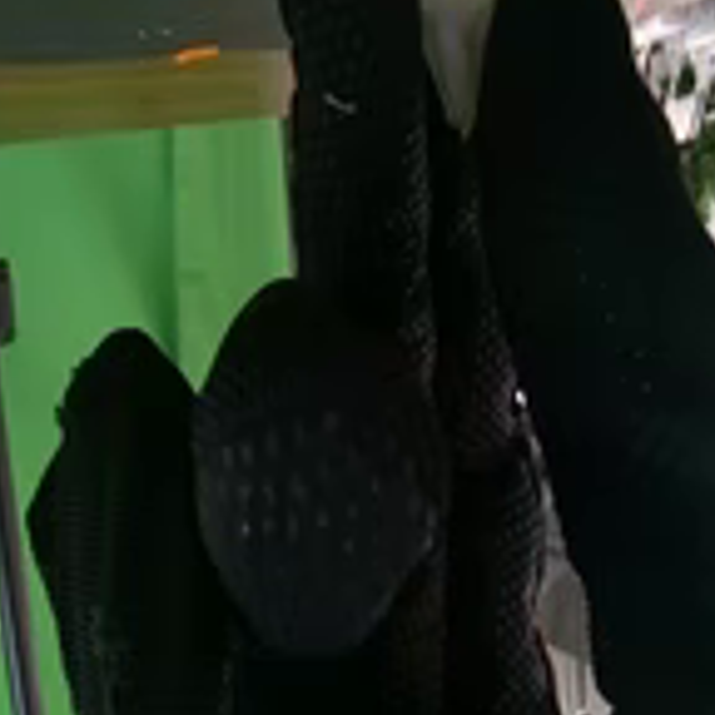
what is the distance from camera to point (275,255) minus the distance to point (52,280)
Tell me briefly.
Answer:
Approximately 0.40 meters.
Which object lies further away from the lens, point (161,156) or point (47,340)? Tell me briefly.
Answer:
My answer is point (161,156).
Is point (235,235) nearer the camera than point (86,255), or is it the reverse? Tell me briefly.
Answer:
Looks like point (86,255).
